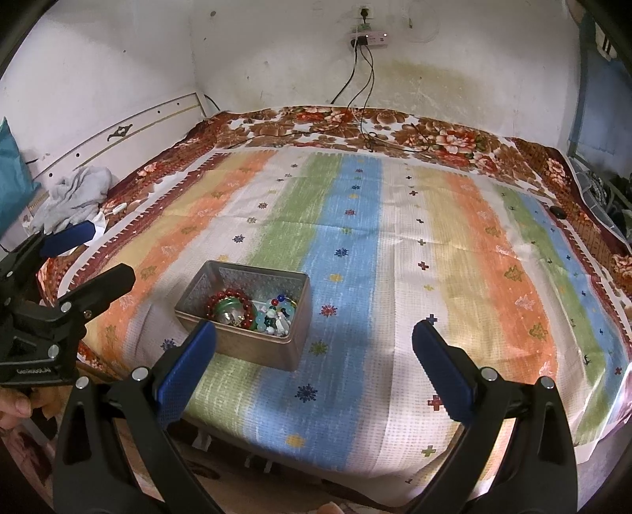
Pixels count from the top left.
Question: I want to know how far the surface at <264, 154> is from the camera. Use centimeters. Round it.
Answer: 77 centimetres

Question: Find the distance between the surface at <314, 72> and the camera. Use centimeters. Round it.
Answer: 95 centimetres

Question: From the camera, how far is the surface at <441, 111> in centimeters? Round it.
Answer: 90 centimetres

Question: Camera-to-surface at <244, 134> range in centimeters? Round it.
Answer: 95 centimetres

Question: Of the surface at <142, 266> and the surface at <330, 123>, which is a longer way from the camera?
Answer: The surface at <330, 123>

Question: Distance from the surface at <264, 154> to the surface at <314, 72> in centimeters? Round it.
Answer: 61 centimetres

